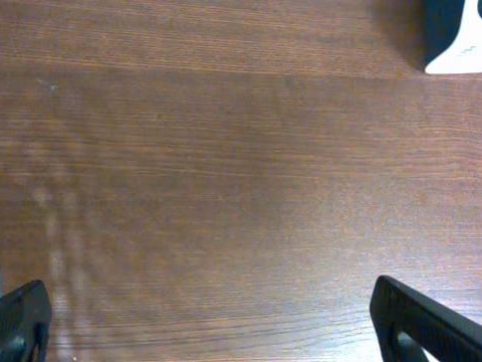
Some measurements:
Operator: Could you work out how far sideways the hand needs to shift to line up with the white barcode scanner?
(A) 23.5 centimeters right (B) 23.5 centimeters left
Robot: (A)
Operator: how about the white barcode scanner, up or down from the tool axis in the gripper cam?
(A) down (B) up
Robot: (B)
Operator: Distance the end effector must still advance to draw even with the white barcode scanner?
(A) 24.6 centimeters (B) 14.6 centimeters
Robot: (A)
